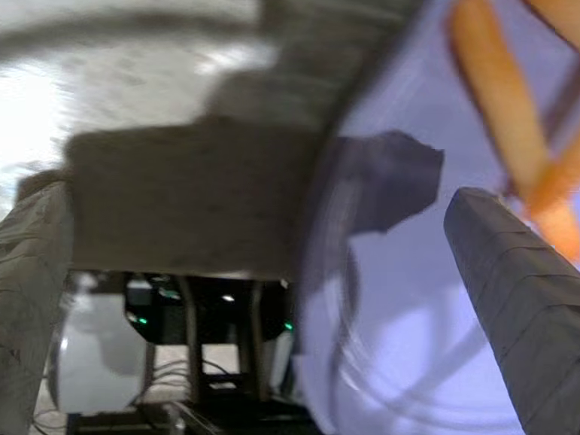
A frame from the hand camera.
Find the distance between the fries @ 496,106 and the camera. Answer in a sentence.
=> It's about 132 mm away.
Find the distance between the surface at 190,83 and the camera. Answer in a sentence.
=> It's about 116 mm away.
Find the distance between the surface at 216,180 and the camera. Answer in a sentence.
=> It's about 128 mm away.
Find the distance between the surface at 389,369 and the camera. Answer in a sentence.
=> It's about 157 mm away.
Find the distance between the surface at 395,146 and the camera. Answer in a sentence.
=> It's about 134 mm away.
